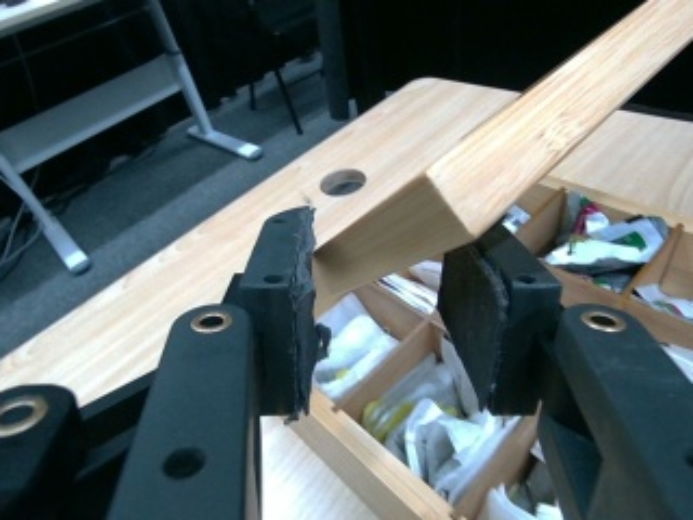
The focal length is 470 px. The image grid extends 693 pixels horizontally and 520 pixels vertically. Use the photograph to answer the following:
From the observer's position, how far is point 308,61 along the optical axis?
2571 millimetres

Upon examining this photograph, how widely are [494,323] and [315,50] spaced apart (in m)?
2.721

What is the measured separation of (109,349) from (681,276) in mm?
415

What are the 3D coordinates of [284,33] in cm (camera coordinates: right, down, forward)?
(-24.0, -88.1, 182.4)

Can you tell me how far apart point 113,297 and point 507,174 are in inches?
17.10

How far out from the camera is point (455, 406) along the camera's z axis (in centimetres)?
25.2

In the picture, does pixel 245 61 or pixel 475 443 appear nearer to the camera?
pixel 475 443

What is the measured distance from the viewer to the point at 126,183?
1.997 m

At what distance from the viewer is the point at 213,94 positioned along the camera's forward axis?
2304mm

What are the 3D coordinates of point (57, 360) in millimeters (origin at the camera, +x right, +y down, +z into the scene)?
(-239, 83, 385)

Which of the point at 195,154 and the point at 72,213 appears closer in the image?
the point at 72,213

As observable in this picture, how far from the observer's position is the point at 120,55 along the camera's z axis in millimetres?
1860

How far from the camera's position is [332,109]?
62.69 inches

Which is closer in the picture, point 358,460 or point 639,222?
point 358,460

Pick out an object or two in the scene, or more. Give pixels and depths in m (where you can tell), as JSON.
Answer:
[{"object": "box", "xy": [364, 456], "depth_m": 0.205}, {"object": "lid", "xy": [538, 120]}]

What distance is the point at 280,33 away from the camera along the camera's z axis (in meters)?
1.806

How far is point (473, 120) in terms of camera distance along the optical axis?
54.6cm

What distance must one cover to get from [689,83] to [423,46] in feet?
3.175
